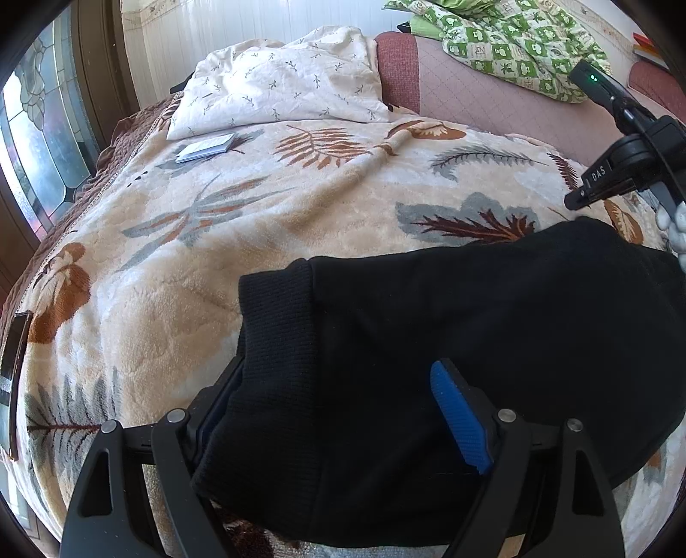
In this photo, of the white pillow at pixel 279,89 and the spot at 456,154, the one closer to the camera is the spot at 456,154.
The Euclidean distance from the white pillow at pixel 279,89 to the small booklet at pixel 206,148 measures 156 millimetres.
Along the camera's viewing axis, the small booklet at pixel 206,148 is 301 millimetres out.
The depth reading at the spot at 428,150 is 294 millimetres.
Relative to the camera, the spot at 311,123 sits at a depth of 346 millimetres.
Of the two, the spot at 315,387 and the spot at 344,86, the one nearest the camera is the spot at 315,387.
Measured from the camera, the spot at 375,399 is 105 millimetres away.
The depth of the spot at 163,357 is 97 millimetres.
